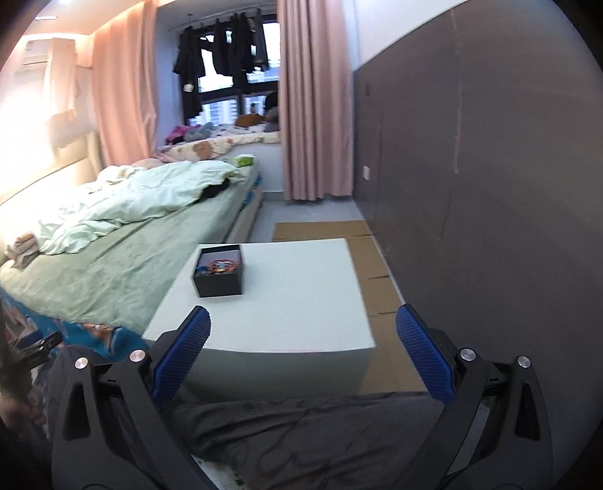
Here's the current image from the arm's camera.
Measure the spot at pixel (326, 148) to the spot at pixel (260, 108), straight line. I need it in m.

about 1.351 m

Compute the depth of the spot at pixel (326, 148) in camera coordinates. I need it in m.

about 1.830 m

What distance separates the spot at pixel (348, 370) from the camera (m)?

about 0.376 m

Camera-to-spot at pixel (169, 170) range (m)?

about 1.345 m

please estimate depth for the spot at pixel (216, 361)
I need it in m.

about 0.368 m

